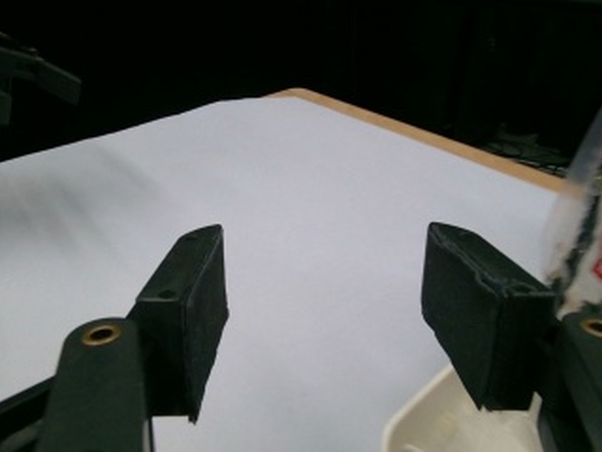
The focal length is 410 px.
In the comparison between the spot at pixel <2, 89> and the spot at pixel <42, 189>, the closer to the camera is the spot at pixel <2, 89>.
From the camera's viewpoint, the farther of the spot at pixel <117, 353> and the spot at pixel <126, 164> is the spot at pixel <126, 164>.
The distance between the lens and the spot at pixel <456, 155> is 505 mm.
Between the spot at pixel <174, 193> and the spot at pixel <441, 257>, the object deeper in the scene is the spot at pixel <174, 193>.
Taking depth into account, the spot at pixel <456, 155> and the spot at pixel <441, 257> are 455 mm apart.
